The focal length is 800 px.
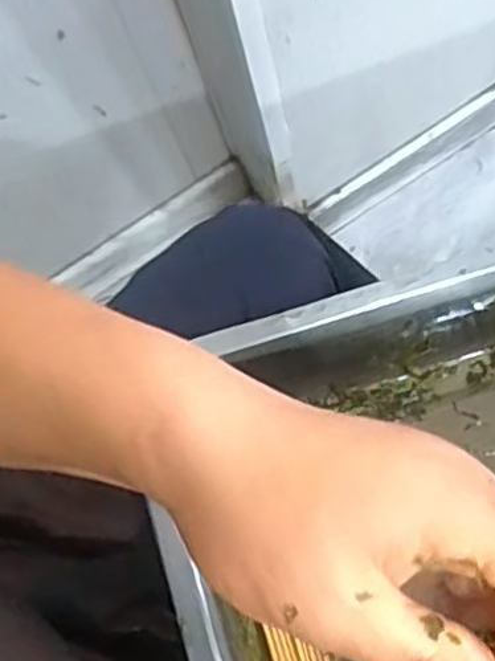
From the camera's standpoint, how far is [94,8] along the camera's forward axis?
33.41 inches

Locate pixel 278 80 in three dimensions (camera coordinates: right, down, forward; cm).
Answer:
(3.6, -24.9, 84.0)

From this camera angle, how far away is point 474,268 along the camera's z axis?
0.38 m

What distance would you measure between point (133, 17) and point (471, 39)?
40.6cm

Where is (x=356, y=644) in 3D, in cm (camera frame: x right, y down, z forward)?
(3.0, 8.8, 21.6)

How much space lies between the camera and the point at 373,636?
215 millimetres

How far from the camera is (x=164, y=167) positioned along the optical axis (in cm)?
112.0

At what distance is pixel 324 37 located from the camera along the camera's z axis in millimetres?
834

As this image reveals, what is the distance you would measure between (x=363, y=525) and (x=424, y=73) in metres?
0.89

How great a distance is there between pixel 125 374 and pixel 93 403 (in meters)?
0.01

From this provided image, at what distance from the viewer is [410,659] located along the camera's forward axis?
0.22 metres

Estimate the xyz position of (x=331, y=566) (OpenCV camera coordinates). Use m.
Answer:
(0.023, 0.065, 0.213)

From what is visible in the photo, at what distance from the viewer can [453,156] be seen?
1.17 meters

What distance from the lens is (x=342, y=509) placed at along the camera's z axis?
21.2 centimetres

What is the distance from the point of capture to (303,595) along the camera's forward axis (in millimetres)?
215

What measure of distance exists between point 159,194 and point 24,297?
35.17 inches
